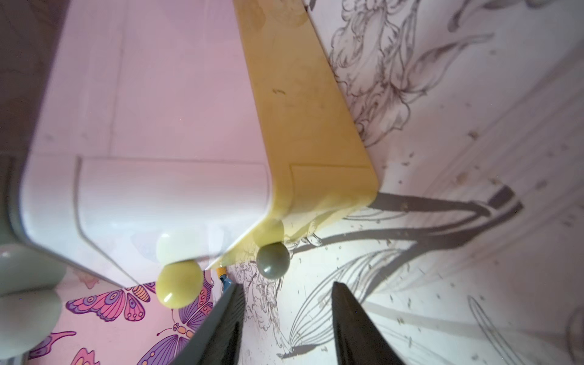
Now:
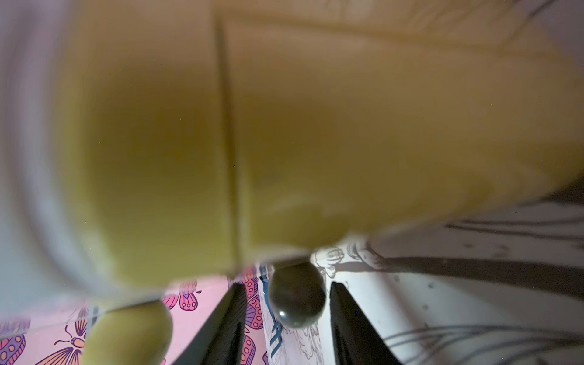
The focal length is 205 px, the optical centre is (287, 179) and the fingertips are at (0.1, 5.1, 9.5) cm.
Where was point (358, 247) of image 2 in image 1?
[308, 235]
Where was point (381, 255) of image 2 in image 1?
[319, 237]
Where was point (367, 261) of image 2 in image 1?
[312, 242]
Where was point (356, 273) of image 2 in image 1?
[306, 252]
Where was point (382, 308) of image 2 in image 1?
[319, 267]
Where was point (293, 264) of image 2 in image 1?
[274, 241]
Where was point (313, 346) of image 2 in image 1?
[271, 317]
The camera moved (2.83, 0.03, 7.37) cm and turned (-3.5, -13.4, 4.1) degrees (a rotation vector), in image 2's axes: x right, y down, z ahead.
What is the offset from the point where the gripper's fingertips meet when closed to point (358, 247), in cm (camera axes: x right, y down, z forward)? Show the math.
In image 1: (308, 235)
Lens distortion: small
Corrected for the turn = (308, 235) rotated by (3.5, 13.4, -4.1) degrees = (362, 221)
Parallax in y = 221 − 247 = -26 px
Pixels from centre = 221 − 179 = 42 px
Depth = (focal length × move down − pixels from centre × move ahead) / parallax = (205 × 0.03 − 42 × 7.37) / (-26) = (6.15 − 309.54) / (-26) = -303.39 / (-26) = 11.7 cm
Right of the camera ≈ 4.0 cm
Down from the camera ≈ 3.6 cm
Offset = (right, down, depth) − fingertips = (4.0, 3.6, 11.7) − (0.1, 5.1, 9.5) = (3.9, -1.5, 2.2) cm
If I closed now, would that point be between the fingertips? no
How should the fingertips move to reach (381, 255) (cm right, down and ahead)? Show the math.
In image 1: (319, 237)
Lens distortion: small
Corrected for the turn = (319, 237) rotated by (3.5, 13.4, -4.1) degrees = (374, 223)
Parallax in y = 223 − 255 = -32 px
Pixels from centre = 223 − 179 = 44 px
Depth = (focal length × move down − pixels from centre × move ahead) / parallax = (205 × 0.03 − 44 × 7.37) / (-32) = (6.15 − 324.28) / (-32) = -318.13 / (-32) = 9.9 cm
Right of the camera ≈ 4.6 cm
Down from the camera ≈ 3.5 cm
Offset = (right, down, depth) − fingertips = (4.6, 3.5, 9.9) − (0.1, 5.1, 9.5) = (4.5, -1.6, 0.4) cm
If I closed now, would that point be between the fingertips? maybe
